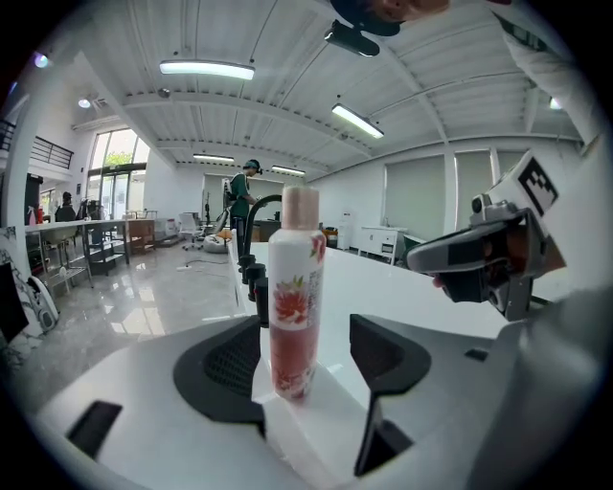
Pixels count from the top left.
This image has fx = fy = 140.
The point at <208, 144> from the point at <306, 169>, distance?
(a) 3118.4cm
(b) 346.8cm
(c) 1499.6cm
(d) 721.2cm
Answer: (b) 346.8cm
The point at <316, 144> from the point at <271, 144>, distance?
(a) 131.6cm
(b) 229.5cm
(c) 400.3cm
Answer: (a) 131.6cm
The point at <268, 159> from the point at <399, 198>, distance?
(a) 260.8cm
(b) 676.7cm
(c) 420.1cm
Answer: (c) 420.1cm
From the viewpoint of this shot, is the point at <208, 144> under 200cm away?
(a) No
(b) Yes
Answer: (a) No
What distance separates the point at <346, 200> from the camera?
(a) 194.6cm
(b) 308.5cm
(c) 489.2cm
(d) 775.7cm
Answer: (c) 489.2cm
